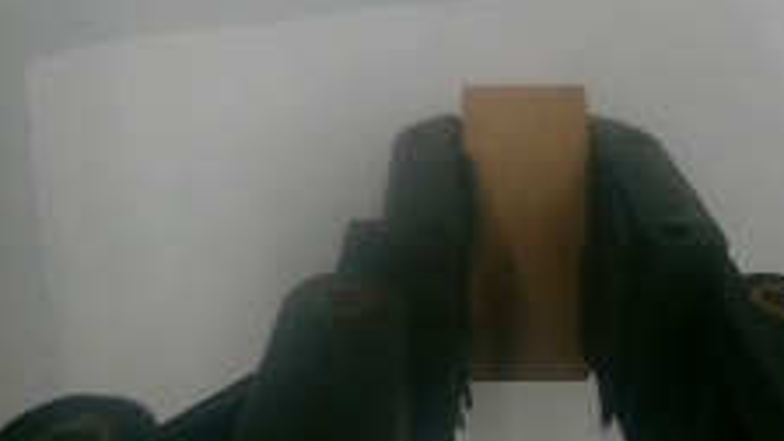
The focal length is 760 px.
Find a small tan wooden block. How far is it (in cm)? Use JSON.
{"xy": [523, 120], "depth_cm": 9.8}
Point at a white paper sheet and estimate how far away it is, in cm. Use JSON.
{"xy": [215, 134], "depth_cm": 13.3}
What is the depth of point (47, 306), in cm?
12.5
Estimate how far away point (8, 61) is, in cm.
13.2
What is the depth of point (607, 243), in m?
0.086
